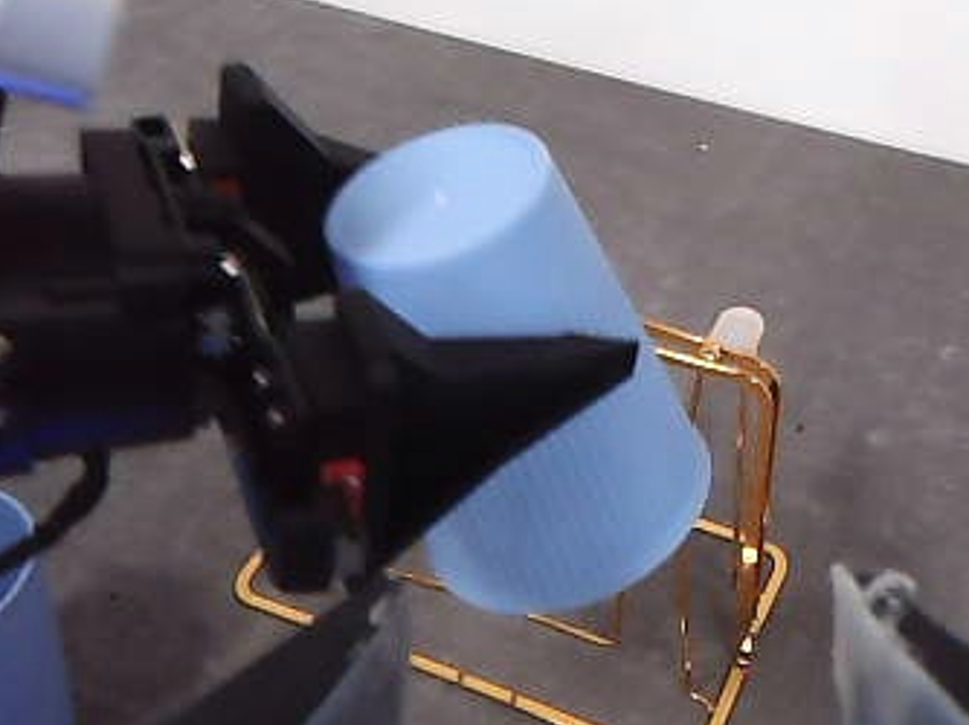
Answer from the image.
Prompt: In this image, should the gripper shift left or right to widen the gap between itself and the held cup seen at <584, 488>?
Response: right

Prompt: Does the gripper overshoot the held cup seen at <584, 488> with its fingertips when it advances 0.3 meters in its pointing direction? Answer yes or no.
Response: yes

